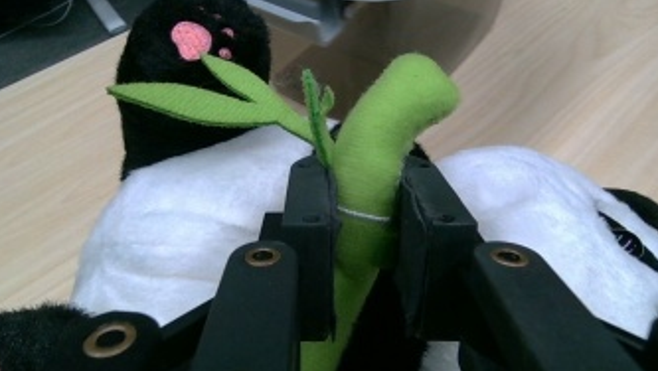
(1) Estimate how far from the lens pixel <46, 296> is.
[1] 5.0 inches
[2] 1.2 inches
[3] 10.2 inches
[4] 2.4 inches
Solution: 3
(2) Measure pixel <520, 0> to pixel <46, 296>, straight line.
[1] 8.4 inches
[2] 3.9 inches
[3] 18.4 inches
[4] 40.0 inches
Solution: 3
(3) Guess how far pixel <60, 255> is from the lens.
[1] 10.8 inches
[2] 17.6 inches
Solution: 1
(4) Camera-to-pixel <172, 200> range?
[1] 4.0 inches
[2] 15.2 inches
[3] 7.8 inches
[4] 29.8 inches
Solution: 1
